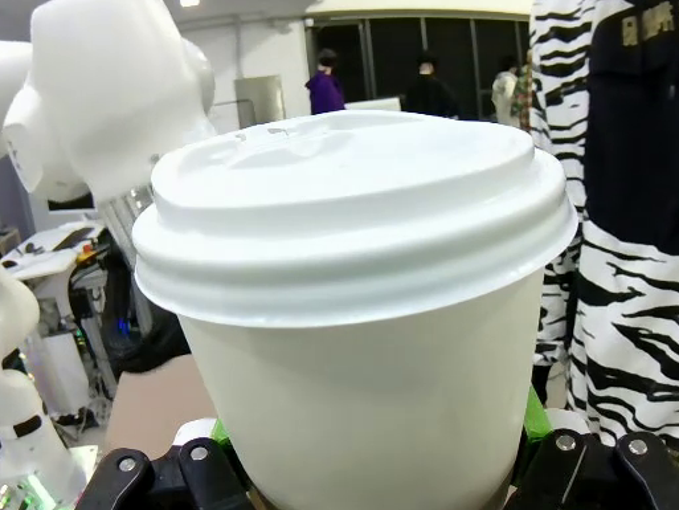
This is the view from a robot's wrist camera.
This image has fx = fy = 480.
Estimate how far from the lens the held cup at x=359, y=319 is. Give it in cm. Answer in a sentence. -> The z-distance from the camera to the held cup at x=359, y=319 is 6.2 cm.
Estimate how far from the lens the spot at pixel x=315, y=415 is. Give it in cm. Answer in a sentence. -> The z-distance from the camera to the spot at pixel x=315, y=415 is 7.4 cm.
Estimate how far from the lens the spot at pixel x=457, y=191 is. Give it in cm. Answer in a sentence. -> The z-distance from the camera to the spot at pixel x=457, y=191 is 6.4 cm.
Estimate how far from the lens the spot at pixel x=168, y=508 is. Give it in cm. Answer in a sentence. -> The z-distance from the camera to the spot at pixel x=168, y=508 is 9.2 cm.
